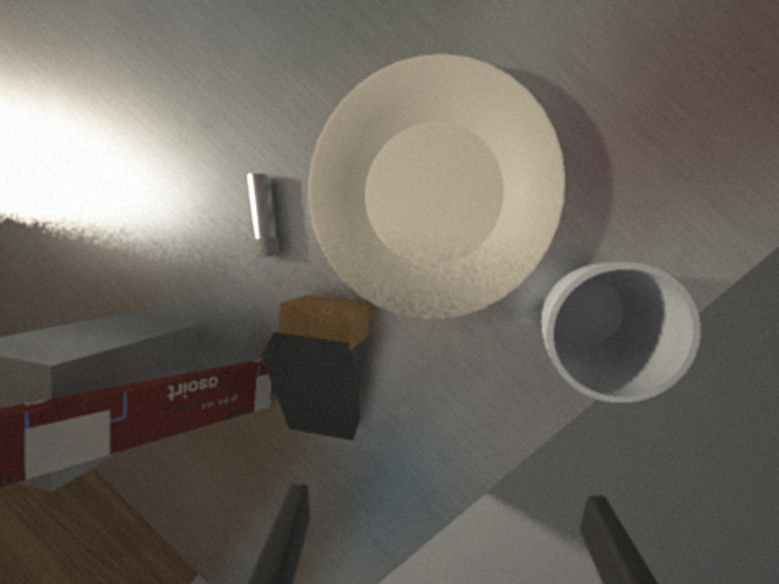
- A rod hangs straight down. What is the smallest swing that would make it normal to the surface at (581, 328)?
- 0°.
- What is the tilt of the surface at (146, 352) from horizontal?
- 90°.
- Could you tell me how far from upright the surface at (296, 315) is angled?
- 90°.
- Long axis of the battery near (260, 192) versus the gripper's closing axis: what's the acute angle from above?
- 84°.
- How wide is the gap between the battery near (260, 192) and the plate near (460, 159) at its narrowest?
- 3.9 cm.
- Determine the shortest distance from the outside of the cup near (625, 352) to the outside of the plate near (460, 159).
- 2.0 cm.
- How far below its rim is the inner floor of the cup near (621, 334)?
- 9.2 cm.
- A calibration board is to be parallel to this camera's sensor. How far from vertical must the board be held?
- 77°.
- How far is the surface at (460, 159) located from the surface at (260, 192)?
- 16.9 cm.
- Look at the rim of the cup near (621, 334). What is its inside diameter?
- 7.9 cm.
